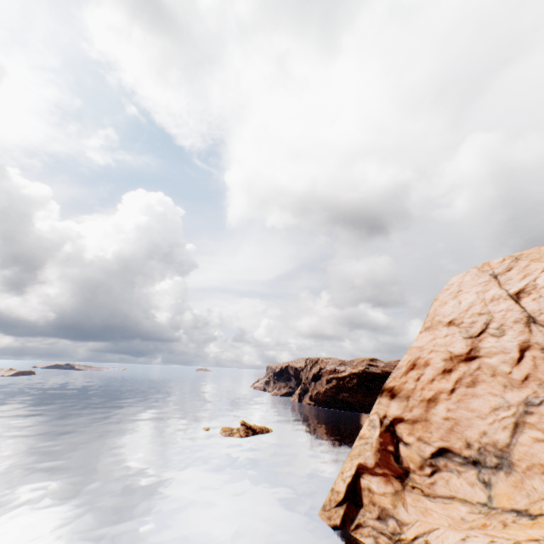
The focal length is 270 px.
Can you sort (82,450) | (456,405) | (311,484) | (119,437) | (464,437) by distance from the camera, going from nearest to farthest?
(464,437) → (456,405) → (311,484) → (82,450) → (119,437)

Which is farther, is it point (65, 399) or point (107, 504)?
point (65, 399)

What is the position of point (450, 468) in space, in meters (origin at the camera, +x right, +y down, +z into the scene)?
(17.10, 18.81, 26.00)

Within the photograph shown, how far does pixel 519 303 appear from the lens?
1158 inches

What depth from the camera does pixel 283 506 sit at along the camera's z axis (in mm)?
26688

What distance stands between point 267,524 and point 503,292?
34.4 m

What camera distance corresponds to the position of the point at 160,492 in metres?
28.3

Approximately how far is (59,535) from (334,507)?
73.6 ft

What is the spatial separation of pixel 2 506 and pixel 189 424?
35.3 meters

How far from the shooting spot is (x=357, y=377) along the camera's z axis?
258 feet

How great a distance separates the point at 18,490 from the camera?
27.3 meters

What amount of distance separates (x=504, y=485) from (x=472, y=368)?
1055cm

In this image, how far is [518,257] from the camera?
33688 mm

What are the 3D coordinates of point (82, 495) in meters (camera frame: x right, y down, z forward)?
(-18.69, 22.13, 26.88)

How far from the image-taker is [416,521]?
21.2m

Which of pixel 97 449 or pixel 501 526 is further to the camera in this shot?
pixel 97 449

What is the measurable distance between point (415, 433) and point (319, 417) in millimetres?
45213

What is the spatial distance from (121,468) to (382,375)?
209 feet

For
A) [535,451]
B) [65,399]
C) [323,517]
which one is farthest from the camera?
[65,399]

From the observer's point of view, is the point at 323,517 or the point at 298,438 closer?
the point at 323,517

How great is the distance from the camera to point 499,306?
3095cm

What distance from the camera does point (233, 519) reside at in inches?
947

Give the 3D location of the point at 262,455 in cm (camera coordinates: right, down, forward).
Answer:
(-147, 2748, 4081)
